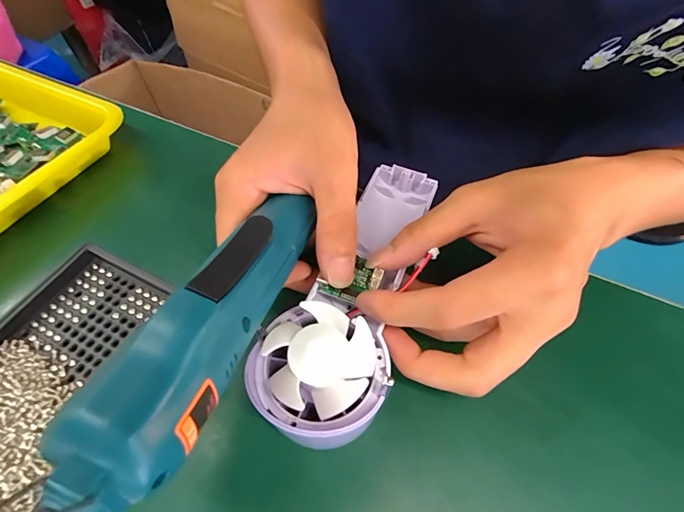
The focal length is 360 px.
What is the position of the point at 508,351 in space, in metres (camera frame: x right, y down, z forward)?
(0.073, 0.042, 0.160)

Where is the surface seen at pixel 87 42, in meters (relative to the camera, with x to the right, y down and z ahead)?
(-0.963, -0.811, 1.333)

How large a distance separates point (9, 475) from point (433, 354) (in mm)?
189

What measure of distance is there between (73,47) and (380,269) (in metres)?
1.866

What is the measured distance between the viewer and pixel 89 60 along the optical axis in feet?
4.854

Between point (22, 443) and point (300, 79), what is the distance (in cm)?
22.6

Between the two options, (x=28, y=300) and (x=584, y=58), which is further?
(x=584, y=58)

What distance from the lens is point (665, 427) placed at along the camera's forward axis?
24.16 inches

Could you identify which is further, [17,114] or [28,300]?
[17,114]

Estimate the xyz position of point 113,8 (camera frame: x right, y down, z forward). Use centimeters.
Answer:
(-76.4, -83.1, 117.6)

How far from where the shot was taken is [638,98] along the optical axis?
0.828ft

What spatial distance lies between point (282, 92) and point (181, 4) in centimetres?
107.8

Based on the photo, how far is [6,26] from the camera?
766 mm

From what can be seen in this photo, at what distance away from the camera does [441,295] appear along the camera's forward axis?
15.4cm

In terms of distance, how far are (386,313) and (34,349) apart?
184mm

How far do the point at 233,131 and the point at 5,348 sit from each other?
92.4 centimetres

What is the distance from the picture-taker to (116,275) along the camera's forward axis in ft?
0.702

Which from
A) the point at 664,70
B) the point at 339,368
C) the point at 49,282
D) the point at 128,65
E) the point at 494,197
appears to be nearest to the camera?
the point at 339,368

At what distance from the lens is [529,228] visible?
0.164m

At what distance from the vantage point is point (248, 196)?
7.21 inches

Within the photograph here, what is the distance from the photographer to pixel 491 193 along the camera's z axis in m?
0.181

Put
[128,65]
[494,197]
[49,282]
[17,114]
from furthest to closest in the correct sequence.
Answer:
[128,65] → [17,114] → [49,282] → [494,197]
